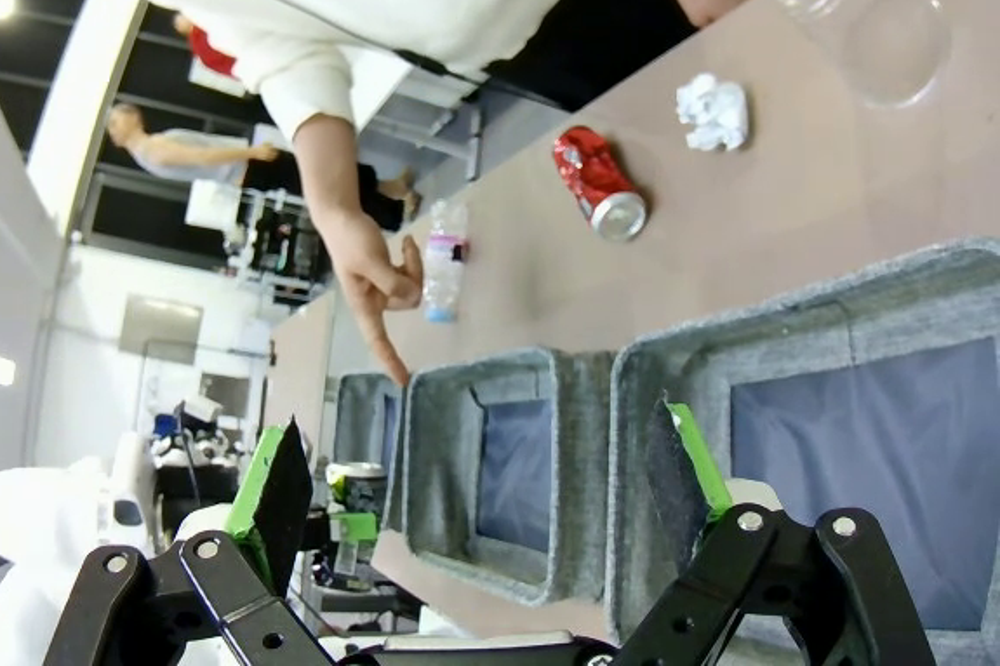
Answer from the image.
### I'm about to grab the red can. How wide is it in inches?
1.9 inches.

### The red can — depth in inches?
21.0 inches.

